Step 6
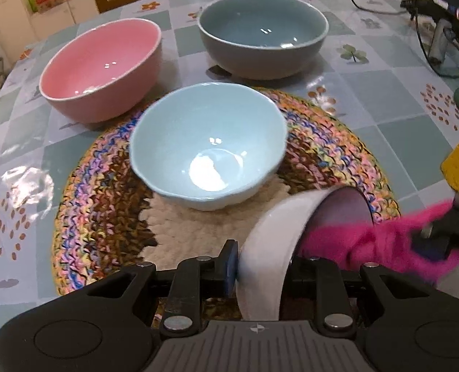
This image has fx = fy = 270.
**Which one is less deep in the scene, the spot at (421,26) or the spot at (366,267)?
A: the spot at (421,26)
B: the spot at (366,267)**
B

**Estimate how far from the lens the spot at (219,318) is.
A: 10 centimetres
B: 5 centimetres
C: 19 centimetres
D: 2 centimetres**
C

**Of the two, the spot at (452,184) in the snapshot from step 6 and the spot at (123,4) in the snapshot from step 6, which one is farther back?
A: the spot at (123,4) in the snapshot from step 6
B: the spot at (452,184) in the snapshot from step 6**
A

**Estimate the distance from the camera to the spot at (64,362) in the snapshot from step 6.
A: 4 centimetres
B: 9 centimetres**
A

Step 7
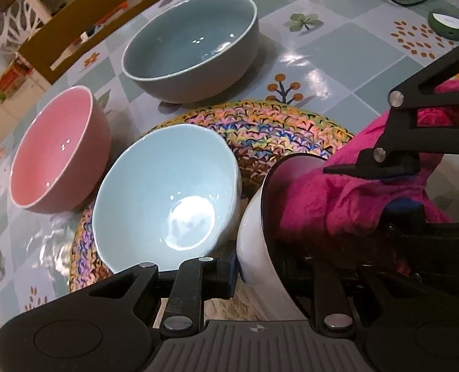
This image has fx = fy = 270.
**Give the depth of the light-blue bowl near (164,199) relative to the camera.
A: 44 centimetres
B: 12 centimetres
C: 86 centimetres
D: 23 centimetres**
D

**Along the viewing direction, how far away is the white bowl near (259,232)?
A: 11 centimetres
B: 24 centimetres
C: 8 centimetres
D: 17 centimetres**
A

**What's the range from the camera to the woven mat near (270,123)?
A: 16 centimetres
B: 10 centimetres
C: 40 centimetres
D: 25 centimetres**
D

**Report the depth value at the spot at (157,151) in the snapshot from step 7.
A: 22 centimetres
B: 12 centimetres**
A

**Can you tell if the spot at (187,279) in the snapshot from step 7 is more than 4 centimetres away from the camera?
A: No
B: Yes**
B

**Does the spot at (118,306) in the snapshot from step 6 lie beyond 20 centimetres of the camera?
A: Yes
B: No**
B

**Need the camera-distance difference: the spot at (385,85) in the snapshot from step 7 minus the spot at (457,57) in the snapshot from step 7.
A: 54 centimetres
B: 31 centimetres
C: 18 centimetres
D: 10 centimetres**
C

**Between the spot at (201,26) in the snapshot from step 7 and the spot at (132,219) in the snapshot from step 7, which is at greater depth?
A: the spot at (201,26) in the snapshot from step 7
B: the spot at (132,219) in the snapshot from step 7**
A

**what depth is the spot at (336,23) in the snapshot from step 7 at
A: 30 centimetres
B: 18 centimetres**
A

